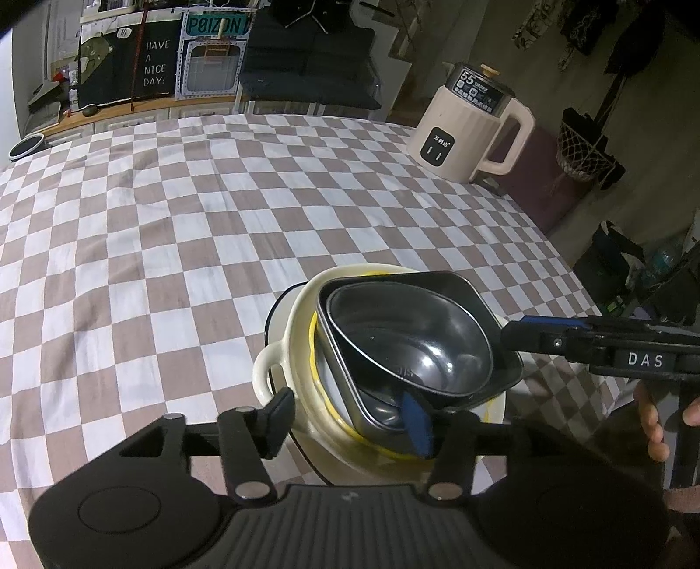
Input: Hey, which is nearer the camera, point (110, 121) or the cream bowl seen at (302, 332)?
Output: The cream bowl seen at (302, 332).
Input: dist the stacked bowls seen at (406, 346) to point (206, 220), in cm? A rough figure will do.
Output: 25 cm.
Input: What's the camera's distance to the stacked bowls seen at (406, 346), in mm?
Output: 218 mm.
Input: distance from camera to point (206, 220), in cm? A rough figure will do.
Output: 32 cm.
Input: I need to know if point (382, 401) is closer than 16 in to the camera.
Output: Yep.
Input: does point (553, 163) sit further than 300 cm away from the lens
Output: Nope.
